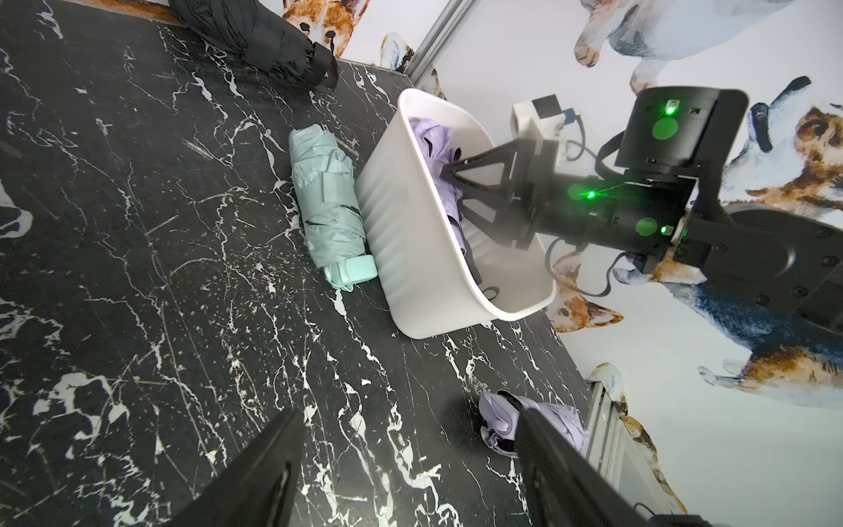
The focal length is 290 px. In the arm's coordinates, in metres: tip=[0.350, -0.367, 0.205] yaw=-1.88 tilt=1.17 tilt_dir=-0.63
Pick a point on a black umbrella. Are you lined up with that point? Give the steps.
Black umbrella: pixel (235, 24)
Going straight down, the gripper lands at: (261, 450)
Gap right in the image ≈ -0.135 m
Gap up in the image ≈ 0.353 m
Image right, in the arm's axes = (cos(yaw), sin(yaw)) = (cos(-1.88), sin(-1.88)) = (-0.304, -0.953)
Image up, in the arm's axes = (-sin(yaw), cos(yaw)) = (0.953, -0.304)
Move = gap right × image right + gap up × image up = -0.135 × (-0.304, -0.953) + 0.353 × (0.953, -0.304) = (0.377, 0.021) m
Goal = tip + move = (0.350, -0.367) + (0.377, 0.021) = (0.727, -0.346) m
Length of the move = √(0.377² + 0.021²) = 0.378 m
Lined up (within 0.02 m)? 0.378 ≥ 0.02, so no
